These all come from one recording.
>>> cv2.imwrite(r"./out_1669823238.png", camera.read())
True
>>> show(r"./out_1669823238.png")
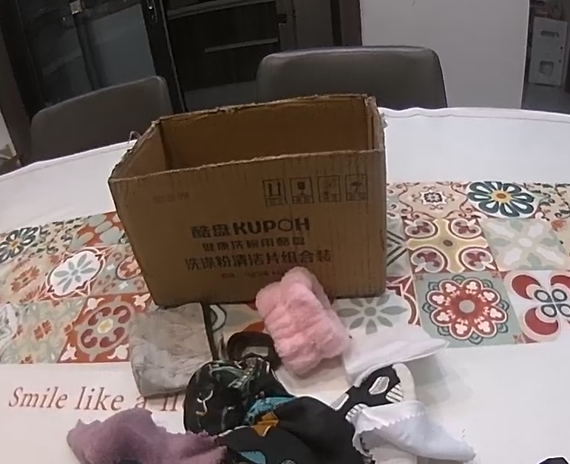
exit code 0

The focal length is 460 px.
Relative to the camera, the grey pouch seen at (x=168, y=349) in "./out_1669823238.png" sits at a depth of 39.4 centimetres.
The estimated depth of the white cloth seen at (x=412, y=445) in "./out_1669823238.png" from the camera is 23.6 centimetres.
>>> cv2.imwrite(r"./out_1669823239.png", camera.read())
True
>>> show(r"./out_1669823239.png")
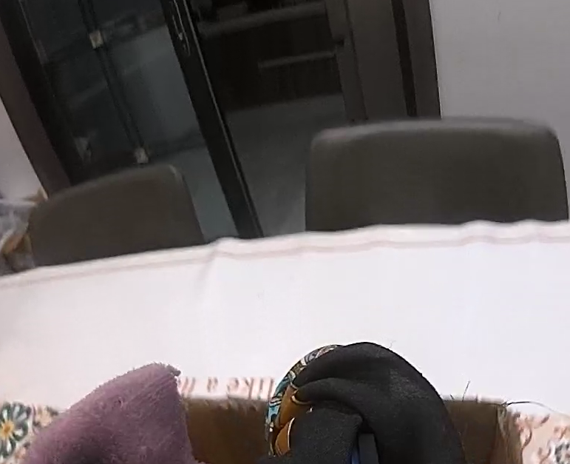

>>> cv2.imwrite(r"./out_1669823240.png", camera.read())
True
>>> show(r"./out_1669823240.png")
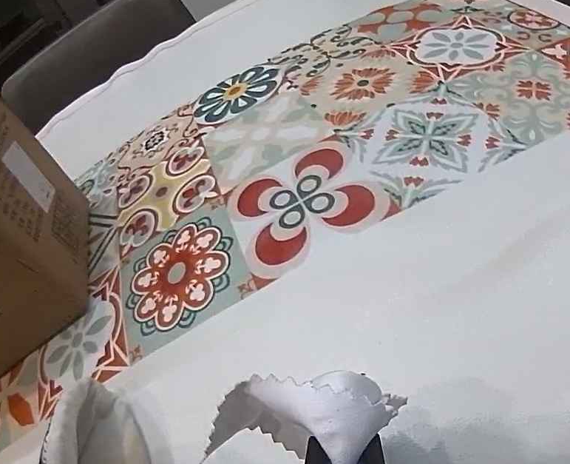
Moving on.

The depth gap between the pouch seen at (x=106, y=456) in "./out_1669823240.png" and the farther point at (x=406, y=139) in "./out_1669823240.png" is 9.4 centimetres.
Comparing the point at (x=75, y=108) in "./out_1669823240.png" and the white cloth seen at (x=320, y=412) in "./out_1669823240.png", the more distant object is the point at (x=75, y=108) in "./out_1669823240.png".
